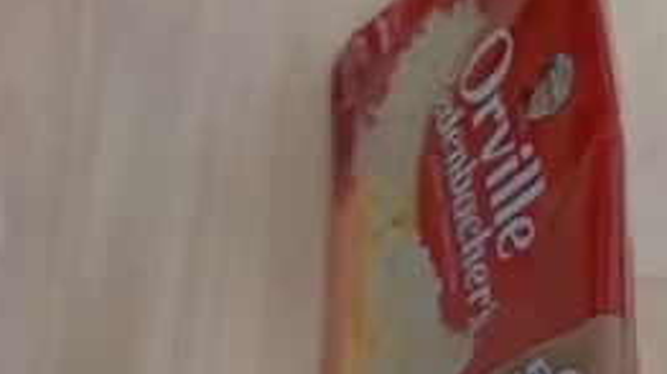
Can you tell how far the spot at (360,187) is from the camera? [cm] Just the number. 21.2
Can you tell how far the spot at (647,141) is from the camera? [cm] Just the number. 24.5
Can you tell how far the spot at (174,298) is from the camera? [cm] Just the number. 21.9
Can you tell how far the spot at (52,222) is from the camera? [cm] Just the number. 22.7
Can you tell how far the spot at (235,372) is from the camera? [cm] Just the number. 21.0
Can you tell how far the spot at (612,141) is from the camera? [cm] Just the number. 12.0
